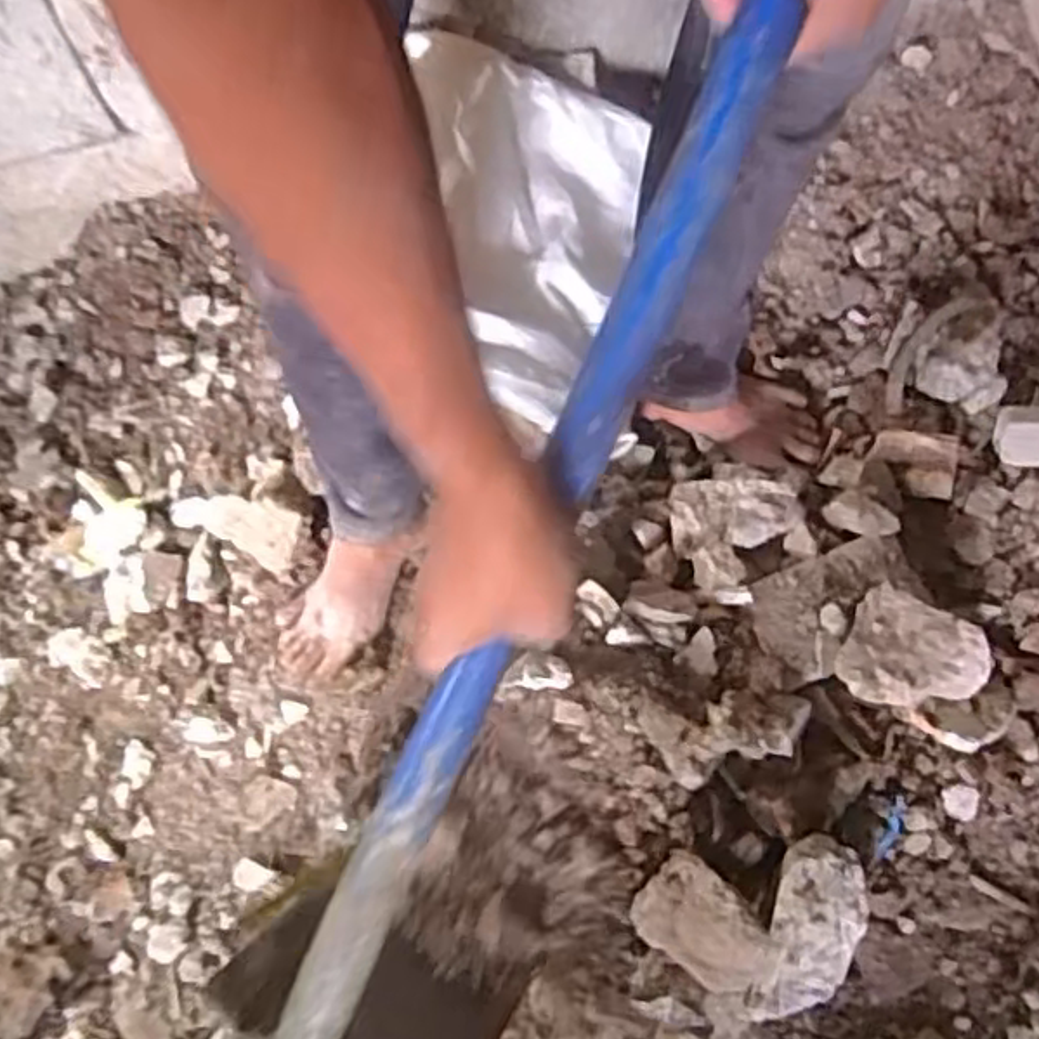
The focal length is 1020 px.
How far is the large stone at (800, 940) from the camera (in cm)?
80.7
